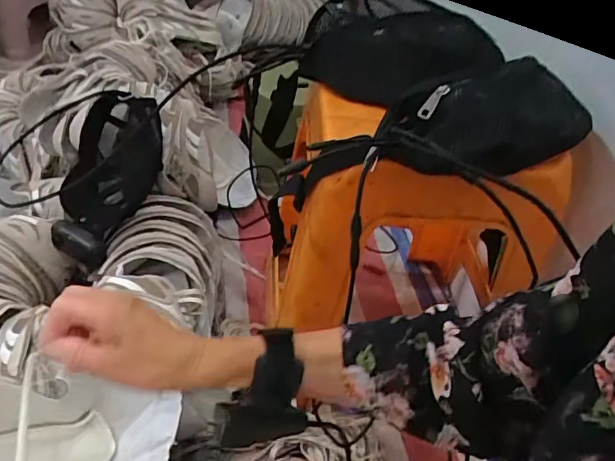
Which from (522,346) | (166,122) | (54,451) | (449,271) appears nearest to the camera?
(522,346)

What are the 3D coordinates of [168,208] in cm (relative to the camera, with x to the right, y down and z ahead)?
(-23.8, -3.8, 86.7)

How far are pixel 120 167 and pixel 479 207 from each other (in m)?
0.599

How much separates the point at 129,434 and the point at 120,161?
513 millimetres

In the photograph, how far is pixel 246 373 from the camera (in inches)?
14.39

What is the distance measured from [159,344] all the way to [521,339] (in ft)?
0.763

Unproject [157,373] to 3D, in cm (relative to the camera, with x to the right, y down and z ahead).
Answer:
(-10.3, 9.8, 34.8)

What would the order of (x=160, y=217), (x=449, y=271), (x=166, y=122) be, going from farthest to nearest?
(x=449, y=271)
(x=166, y=122)
(x=160, y=217)

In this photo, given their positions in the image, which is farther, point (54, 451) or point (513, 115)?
point (513, 115)

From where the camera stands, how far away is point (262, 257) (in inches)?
41.22

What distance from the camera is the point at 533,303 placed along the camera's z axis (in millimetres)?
307

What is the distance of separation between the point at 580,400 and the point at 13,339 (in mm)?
665

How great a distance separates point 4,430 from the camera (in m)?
0.443

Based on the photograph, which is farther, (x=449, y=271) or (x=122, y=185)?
(x=449, y=271)

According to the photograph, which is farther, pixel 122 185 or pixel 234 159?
pixel 234 159

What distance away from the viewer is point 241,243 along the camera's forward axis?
1023 millimetres

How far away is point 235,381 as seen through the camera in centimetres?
36.7

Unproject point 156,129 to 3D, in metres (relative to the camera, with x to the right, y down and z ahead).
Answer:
(-0.238, -0.160, 0.801)

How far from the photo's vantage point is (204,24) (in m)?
1.183

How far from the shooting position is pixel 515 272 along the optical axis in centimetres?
62.3

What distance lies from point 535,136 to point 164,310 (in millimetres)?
516

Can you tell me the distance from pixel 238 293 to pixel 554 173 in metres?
0.586

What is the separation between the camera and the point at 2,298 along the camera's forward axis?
730 mm
